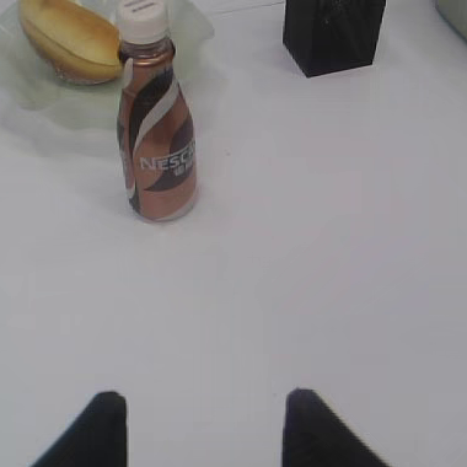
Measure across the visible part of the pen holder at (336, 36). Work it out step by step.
Real size ≈ 9.4 cm
Opposite edges: (283, 38), (377, 38)
Apparent size = 377 - 283 = 94 px
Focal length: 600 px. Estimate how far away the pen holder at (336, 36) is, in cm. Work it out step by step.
Depth = focal length * real size / apparent size = 600 * 9.4 / 94 = 60.0 cm
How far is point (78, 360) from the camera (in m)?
0.401
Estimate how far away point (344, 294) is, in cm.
42.7
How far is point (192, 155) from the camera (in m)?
0.448
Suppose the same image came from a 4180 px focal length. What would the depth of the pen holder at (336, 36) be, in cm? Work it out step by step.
Depth = focal length * real size / apparent size = 4180 * 9.4 / 94 = 418.0 cm
